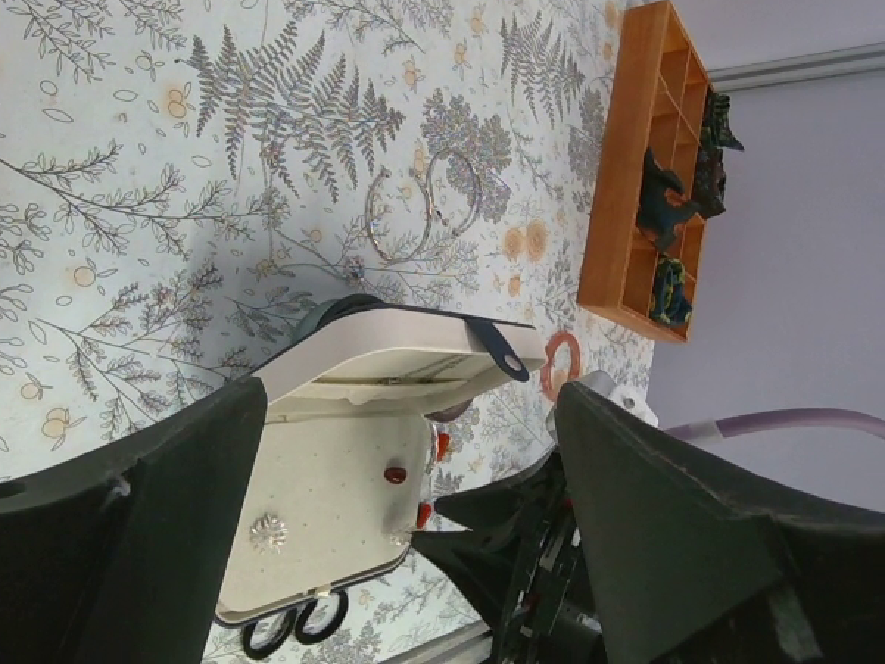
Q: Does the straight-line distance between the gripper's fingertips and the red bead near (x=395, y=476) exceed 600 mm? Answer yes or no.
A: no
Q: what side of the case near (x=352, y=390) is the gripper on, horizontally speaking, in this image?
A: right
